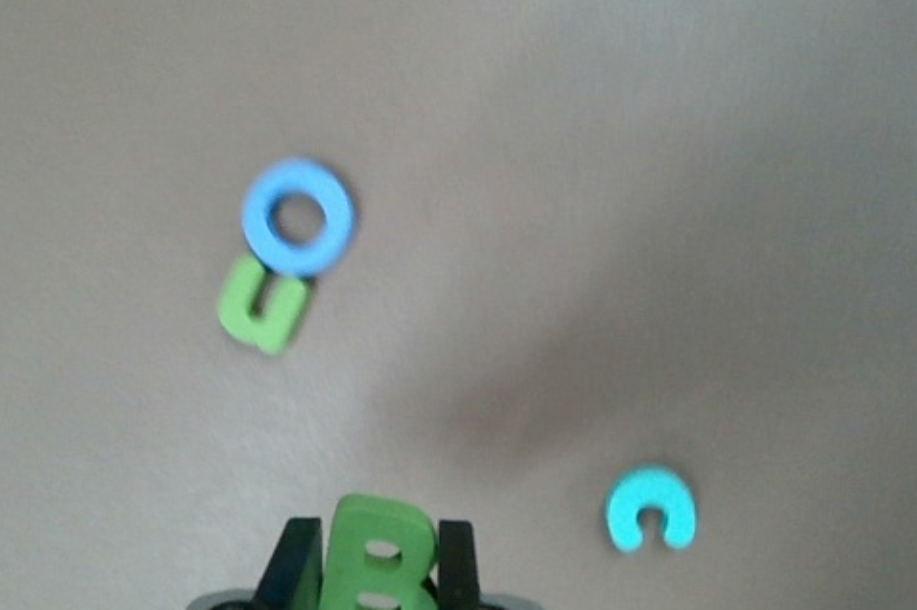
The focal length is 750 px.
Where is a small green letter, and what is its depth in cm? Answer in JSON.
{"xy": [267, 328], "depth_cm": 22.2}
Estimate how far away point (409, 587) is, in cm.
15.0
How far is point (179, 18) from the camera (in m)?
0.231
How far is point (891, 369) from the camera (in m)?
0.212
